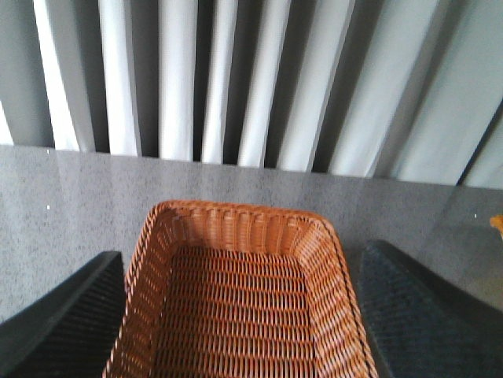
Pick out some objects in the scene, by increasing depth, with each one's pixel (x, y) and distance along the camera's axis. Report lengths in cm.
- orange plastic basket: [213, 289]; 47.2 cm
- white curtain: [405, 90]; 65.5 cm

